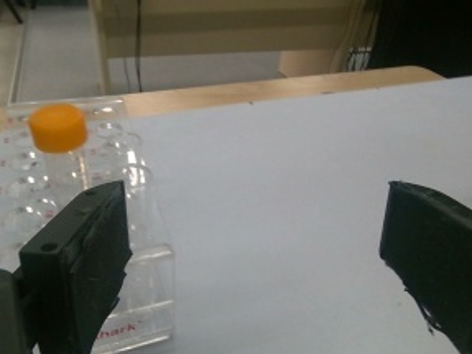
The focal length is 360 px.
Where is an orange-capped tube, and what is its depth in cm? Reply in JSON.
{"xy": [60, 130], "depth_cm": 13.5}
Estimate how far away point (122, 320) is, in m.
0.18
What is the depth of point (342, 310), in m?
0.22
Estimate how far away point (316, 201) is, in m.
0.30
